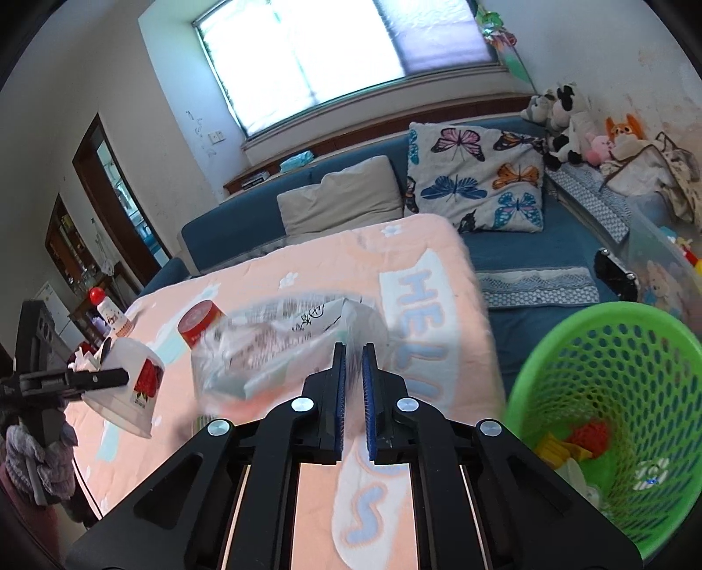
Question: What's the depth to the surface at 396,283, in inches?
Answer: 15.0 in

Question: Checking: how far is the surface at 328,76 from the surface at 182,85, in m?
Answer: 1.063 m

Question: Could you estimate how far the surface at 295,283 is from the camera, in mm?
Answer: 483 mm

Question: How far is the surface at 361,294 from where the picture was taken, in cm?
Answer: 38.8 cm

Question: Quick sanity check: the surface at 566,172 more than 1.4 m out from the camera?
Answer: Nope

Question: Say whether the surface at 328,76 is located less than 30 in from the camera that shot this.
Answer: Nope

